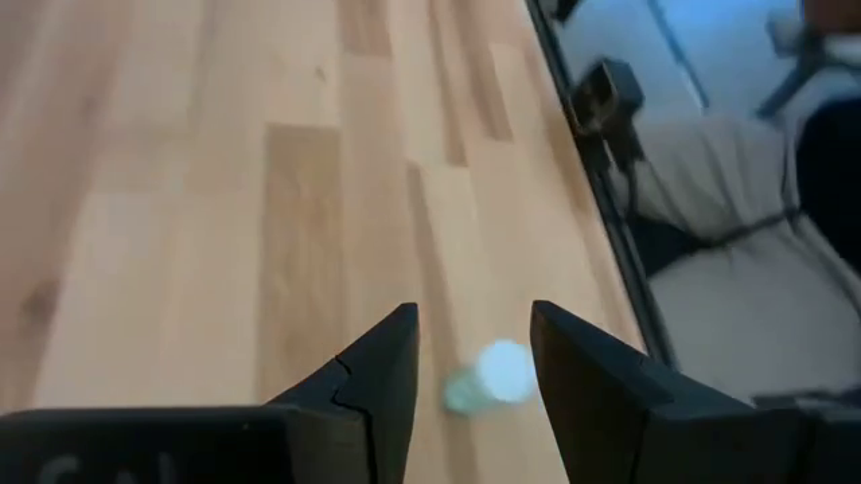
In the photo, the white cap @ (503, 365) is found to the right of the gripper.
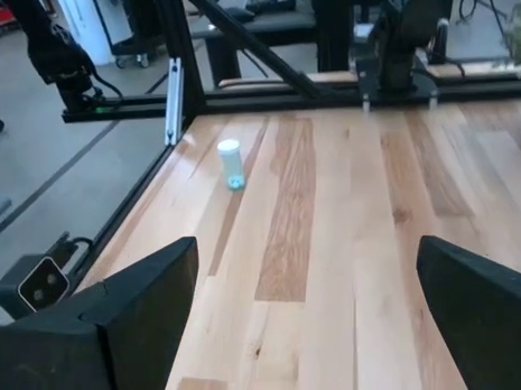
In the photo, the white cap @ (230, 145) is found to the left of the gripper.
